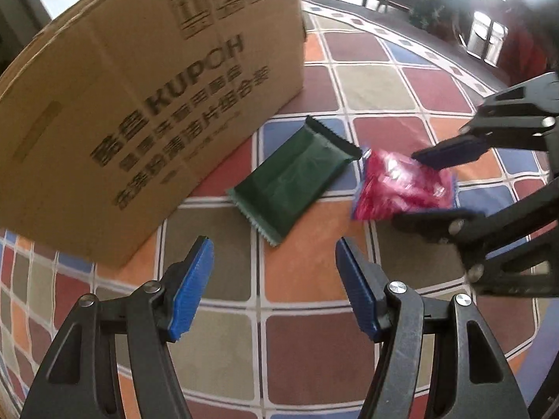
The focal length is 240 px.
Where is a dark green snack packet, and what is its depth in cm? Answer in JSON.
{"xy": [276, 194], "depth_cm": 15.8}
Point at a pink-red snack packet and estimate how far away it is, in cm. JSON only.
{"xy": [397, 184], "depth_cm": 12.7}
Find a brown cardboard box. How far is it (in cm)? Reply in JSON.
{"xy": [130, 97], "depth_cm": 9.1}
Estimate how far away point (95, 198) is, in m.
0.105
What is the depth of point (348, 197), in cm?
16.2
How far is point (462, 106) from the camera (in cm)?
18.6
